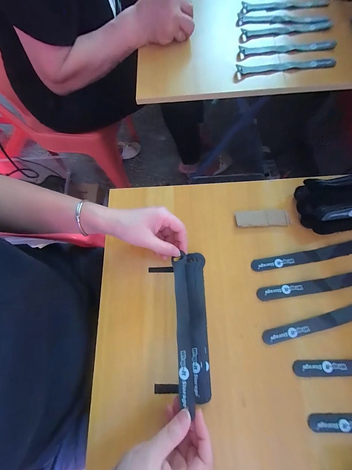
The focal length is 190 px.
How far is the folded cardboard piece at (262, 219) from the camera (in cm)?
33.6
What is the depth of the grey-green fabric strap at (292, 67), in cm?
40.9
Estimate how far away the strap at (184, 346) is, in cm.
26.7
